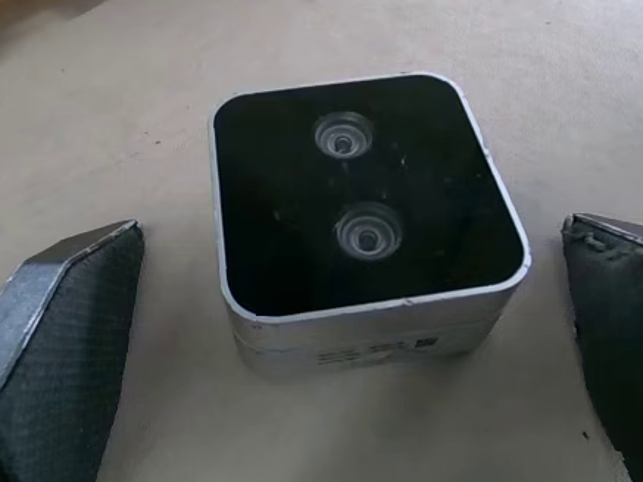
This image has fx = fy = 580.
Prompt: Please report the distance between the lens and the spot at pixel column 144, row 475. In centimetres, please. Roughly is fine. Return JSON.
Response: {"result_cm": 8}

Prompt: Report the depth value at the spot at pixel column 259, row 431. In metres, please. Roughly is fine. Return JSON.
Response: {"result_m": 0.09}

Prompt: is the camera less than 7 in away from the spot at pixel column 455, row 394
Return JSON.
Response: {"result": true}

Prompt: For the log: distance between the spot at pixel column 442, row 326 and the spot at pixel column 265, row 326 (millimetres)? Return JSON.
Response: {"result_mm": 26}

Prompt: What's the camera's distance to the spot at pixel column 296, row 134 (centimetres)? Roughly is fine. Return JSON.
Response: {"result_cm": 9}

